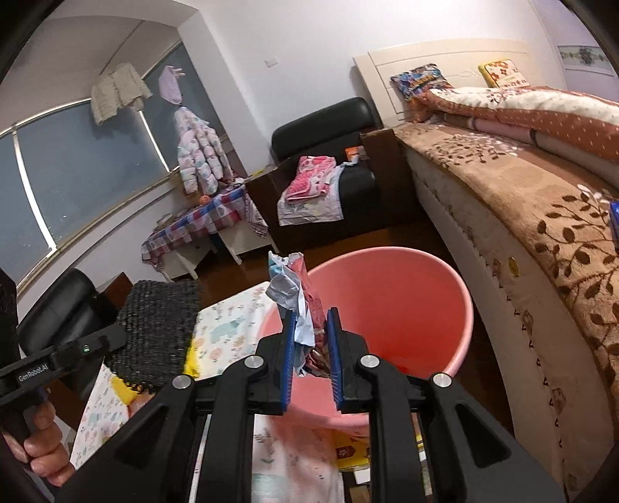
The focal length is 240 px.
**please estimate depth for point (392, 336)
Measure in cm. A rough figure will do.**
34 centimetres

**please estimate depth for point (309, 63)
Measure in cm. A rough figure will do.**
144 centimetres

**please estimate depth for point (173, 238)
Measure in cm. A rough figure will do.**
169 centimetres

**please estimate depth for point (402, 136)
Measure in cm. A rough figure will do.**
107 centimetres

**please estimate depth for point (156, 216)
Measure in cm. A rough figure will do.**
203 centimetres

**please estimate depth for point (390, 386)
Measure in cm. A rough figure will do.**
6 centimetres

